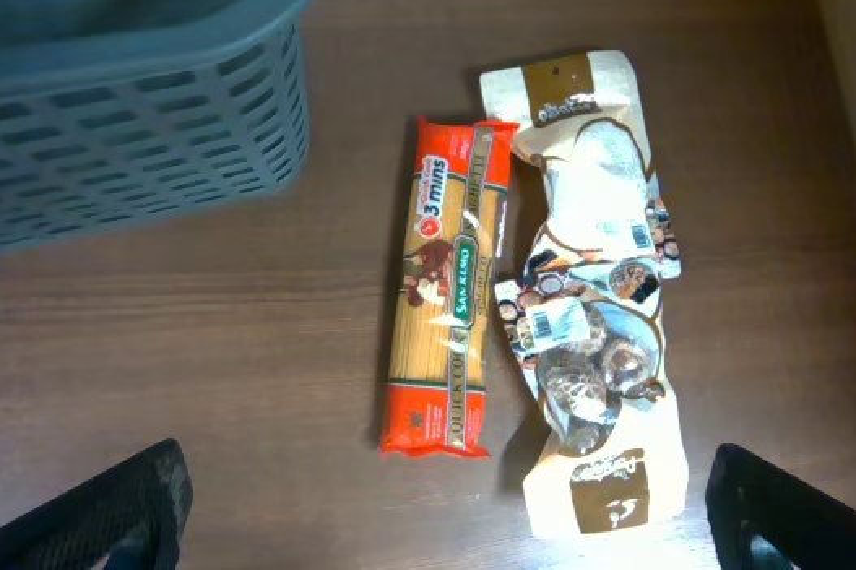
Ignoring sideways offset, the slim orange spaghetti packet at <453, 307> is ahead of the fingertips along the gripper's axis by 32.1 centimeters.
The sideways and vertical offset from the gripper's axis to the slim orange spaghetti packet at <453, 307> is 0.1 centimeters right and 13.7 centimeters down.
